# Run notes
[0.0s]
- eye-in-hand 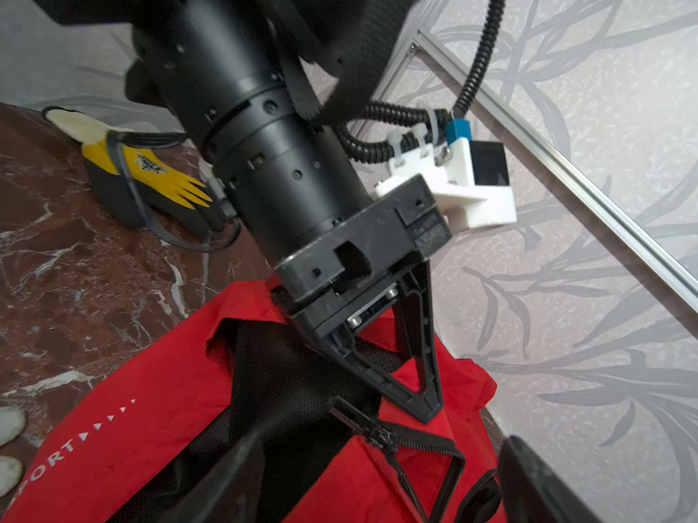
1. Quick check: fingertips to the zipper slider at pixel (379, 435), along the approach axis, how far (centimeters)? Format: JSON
{"value_cm": 4.7}
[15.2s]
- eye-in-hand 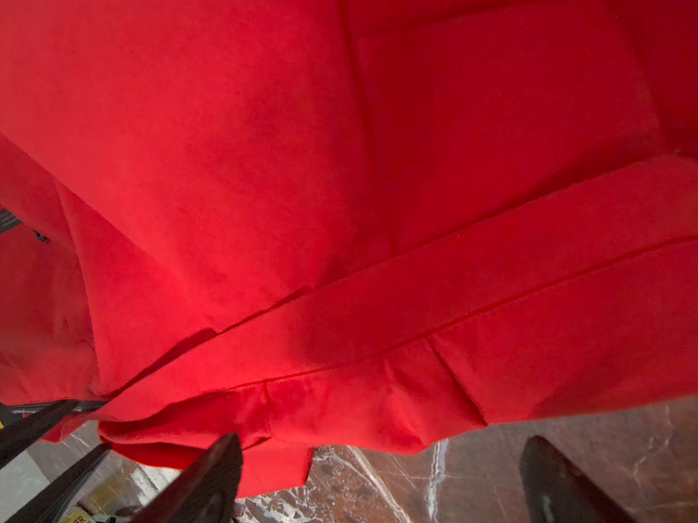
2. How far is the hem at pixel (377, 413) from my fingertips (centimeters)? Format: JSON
{"value_cm": 1.1}
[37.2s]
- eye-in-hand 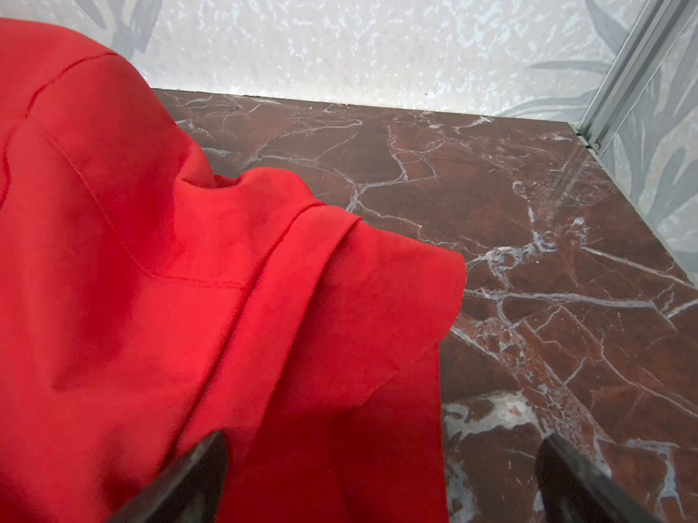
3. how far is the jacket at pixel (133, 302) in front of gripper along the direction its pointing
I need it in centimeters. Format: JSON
{"value_cm": 2.9}
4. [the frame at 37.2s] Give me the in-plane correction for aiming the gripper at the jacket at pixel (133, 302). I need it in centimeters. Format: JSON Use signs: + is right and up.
{"right_cm": -8.0, "up_cm": 3.1}
